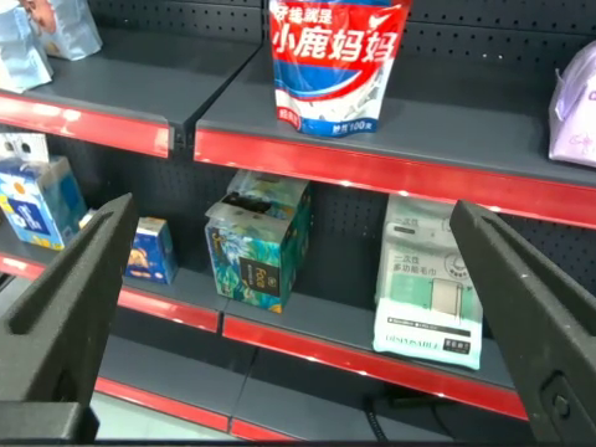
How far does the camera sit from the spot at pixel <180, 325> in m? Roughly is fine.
It's roughly 1.04 meters from the lens.

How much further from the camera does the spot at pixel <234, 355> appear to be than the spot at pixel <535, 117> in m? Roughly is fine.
Something like 0.48 meters.

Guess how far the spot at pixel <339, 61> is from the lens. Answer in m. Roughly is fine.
It's roughly 0.43 meters from the lens.

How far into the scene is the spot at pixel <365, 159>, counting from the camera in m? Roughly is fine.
Depth: 0.45 meters.

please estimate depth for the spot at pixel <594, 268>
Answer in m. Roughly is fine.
It's roughly 0.77 meters from the lens.

